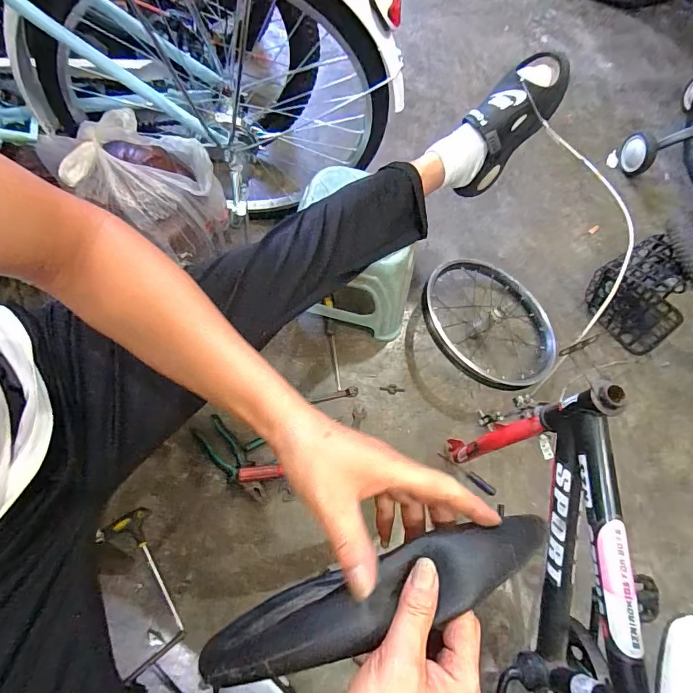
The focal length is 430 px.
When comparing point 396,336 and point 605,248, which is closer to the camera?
point 396,336

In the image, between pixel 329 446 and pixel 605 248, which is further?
pixel 605 248

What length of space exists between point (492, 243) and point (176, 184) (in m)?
0.756

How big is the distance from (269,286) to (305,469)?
0.396 m

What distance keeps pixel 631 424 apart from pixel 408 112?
38.67 inches

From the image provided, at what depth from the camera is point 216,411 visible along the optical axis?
83.5 centimetres

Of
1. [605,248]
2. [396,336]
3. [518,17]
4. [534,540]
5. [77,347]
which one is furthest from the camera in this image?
[518,17]

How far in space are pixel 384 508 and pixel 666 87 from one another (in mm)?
1749

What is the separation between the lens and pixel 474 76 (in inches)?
53.19

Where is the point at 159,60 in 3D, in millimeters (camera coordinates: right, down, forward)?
(-302, -462, 699)

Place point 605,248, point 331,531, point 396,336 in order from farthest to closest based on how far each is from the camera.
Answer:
point 605,248 > point 396,336 > point 331,531

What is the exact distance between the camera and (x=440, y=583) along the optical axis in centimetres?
29.3

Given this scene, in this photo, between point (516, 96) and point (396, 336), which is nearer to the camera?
point (516, 96)

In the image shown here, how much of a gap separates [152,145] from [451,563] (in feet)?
2.330

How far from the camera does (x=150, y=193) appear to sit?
2.118ft

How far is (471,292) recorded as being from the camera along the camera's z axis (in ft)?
3.341

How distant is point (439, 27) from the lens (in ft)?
4.670

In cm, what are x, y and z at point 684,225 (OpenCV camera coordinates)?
(72.5, -25.8, 93.0)

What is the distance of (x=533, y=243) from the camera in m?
1.130

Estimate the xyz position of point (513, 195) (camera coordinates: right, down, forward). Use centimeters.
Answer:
(46.3, -41.6, 119.9)

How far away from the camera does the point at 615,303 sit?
0.981 m

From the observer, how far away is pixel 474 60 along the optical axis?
1.365 m

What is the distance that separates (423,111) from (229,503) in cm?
114.1
